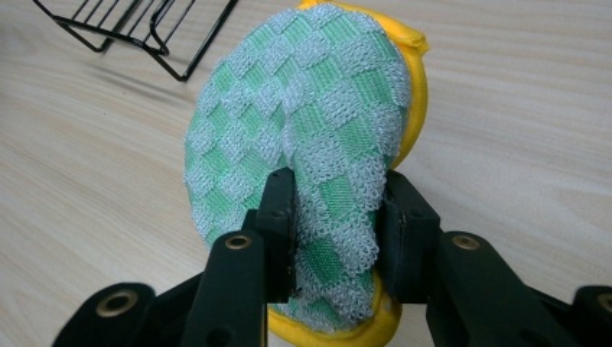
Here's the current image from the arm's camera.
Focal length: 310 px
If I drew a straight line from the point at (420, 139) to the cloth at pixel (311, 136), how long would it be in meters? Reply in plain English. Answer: The real-world distance between the point at (420, 139) and the cloth at pixel (311, 136) is approximately 0.112 meters.
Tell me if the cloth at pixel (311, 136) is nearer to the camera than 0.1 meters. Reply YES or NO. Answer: YES.
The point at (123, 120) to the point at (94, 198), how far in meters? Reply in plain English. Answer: Measured point to point, the point at (123, 120) and the point at (94, 198) are 0.064 meters apart.
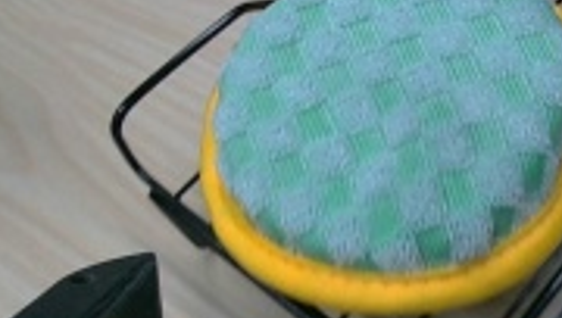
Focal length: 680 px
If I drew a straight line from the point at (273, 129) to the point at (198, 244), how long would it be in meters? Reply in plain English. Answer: The real-world distance between the point at (273, 129) and the point at (198, 244) is approximately 0.077 meters.
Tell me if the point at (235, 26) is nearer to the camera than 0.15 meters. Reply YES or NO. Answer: NO.
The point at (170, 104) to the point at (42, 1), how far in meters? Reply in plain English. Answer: Measured point to point, the point at (170, 104) and the point at (42, 1) are 0.103 meters apart.
